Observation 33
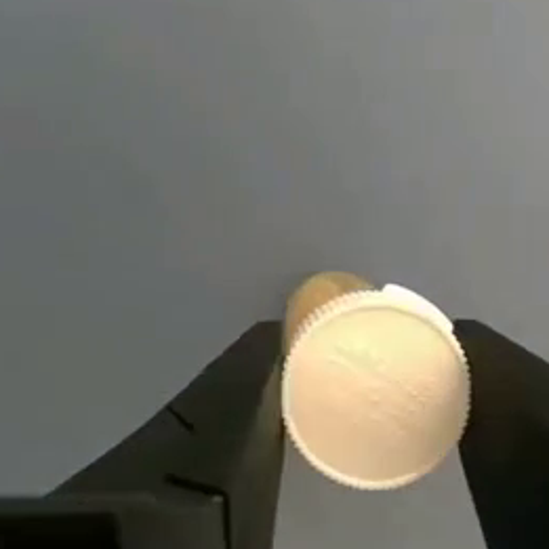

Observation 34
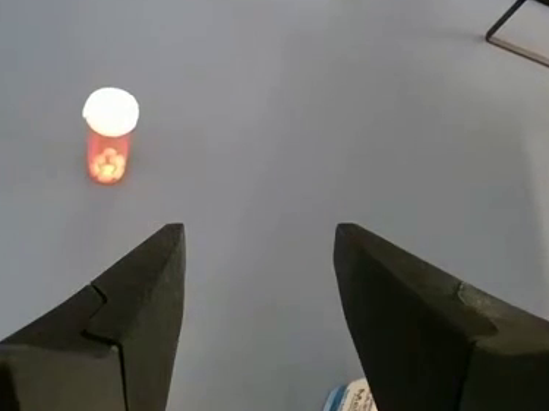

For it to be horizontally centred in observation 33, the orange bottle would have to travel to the left.
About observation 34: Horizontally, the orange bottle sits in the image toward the left.
